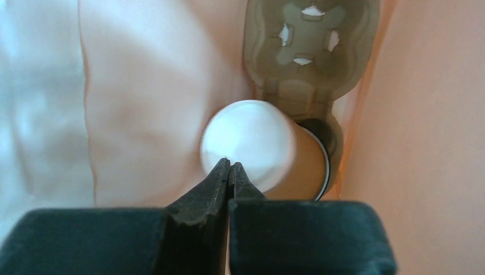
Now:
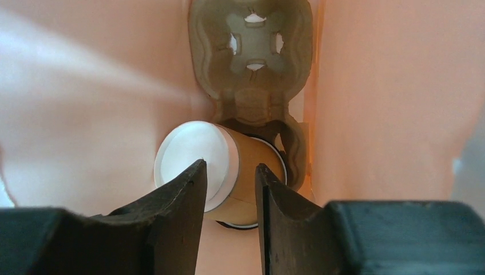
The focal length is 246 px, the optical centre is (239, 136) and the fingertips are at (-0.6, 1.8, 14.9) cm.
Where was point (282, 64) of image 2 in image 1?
[331, 63]
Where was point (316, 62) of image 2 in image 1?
[371, 64]
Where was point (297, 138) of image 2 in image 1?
[335, 141]
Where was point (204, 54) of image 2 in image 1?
[257, 38]
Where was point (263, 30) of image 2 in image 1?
[319, 25]
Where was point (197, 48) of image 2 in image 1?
[250, 31]
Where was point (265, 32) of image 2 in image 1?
[320, 28]
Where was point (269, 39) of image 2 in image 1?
[323, 35]
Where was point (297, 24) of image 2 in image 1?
[360, 22]
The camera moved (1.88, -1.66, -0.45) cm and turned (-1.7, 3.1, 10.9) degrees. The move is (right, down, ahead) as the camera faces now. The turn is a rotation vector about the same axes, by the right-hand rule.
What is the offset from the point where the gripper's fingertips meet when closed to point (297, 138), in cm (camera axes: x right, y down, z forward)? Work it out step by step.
Match in image 1: (335, 141)
Lens distortion: small
With the camera's turn undone = (335, 141) rotated by (1.7, -3.1, -10.9) degrees = (319, 117)
Parallax in x = 319 - 297 = 22 px
Pixels from centre = 319 - 239 = 80 px
Depth = (focal length · move right - pixels from centre · move ahead) / parallax = (246 · 1.88 - 80 · (-0.45)) / 22 = (462.48 - (-36)) / 22 = 498.48 / 22 = 22.7 cm
Right of the camera = (x - centre x) · depth / focal length = (297 - 239) · 22.7 / 246 = 5.4 cm
Down from the camera = (y - centre y) · depth / focal length = (138 - 136) · 22.7 / 246 = 0.2 cm
From the fingertips = (right, down, depth) - fingertips = (5.4, 0.2, 22.7) - (-0.6, 1.8, 14.9) = (6.0, -1.6, 7.8) cm
Between the fingers? no
